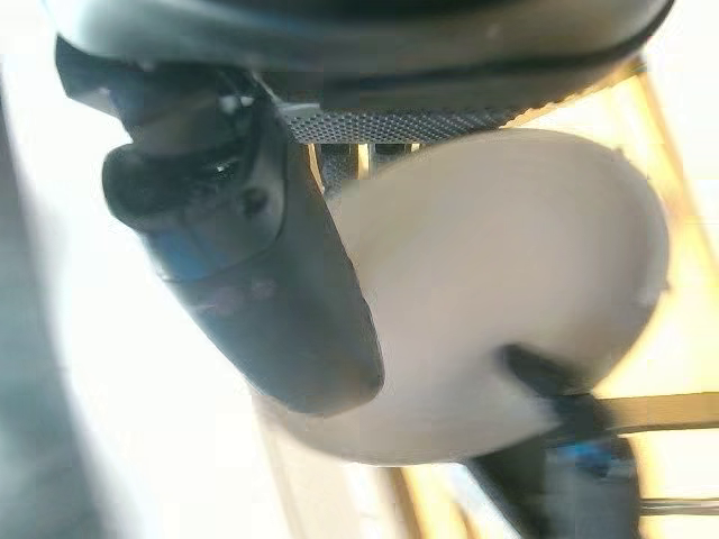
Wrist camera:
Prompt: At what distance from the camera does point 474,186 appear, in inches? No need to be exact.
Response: Somewhere near 4 in.

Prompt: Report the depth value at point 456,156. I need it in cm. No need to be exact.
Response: It's 10 cm away.

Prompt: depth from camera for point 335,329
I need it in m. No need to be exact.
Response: I'd say 0.07 m.

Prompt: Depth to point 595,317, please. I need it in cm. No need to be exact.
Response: Roughly 17 cm.

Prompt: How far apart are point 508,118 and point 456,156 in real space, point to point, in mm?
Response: roughly 45 mm

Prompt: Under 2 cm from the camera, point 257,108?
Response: No.

